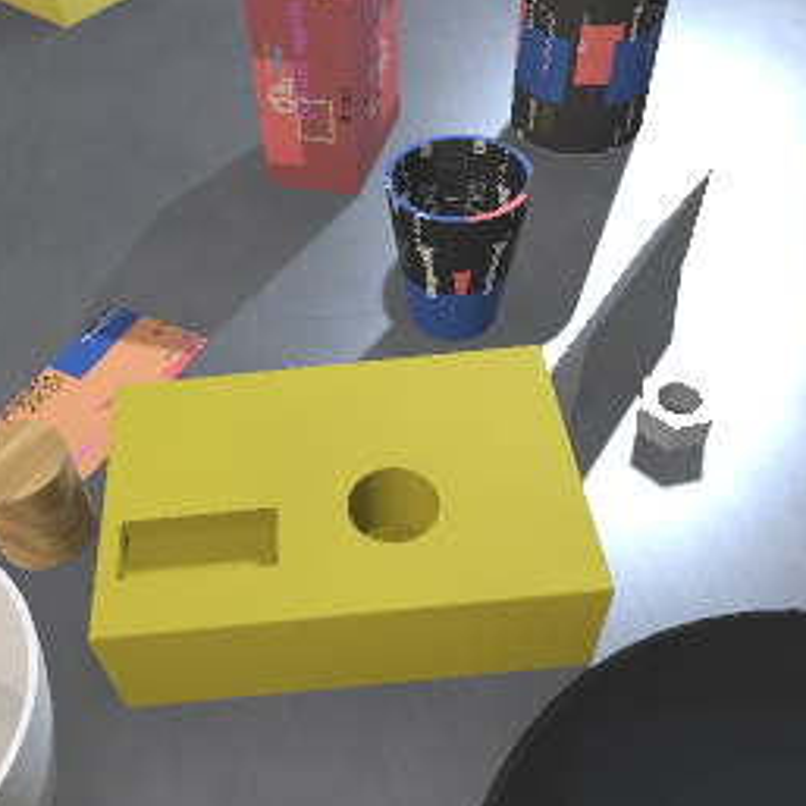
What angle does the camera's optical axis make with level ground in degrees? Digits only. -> 48
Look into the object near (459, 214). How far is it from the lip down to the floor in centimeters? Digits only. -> 6.5
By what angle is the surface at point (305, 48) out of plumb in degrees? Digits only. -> 0
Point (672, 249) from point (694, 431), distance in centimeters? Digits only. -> 8.4
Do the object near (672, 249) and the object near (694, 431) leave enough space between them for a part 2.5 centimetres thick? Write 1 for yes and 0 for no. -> 0
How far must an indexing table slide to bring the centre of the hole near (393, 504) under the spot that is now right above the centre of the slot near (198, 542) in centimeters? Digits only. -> 6.0
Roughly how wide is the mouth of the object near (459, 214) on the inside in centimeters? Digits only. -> 5.0
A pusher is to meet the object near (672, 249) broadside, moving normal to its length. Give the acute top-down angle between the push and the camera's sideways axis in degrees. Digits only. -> 33
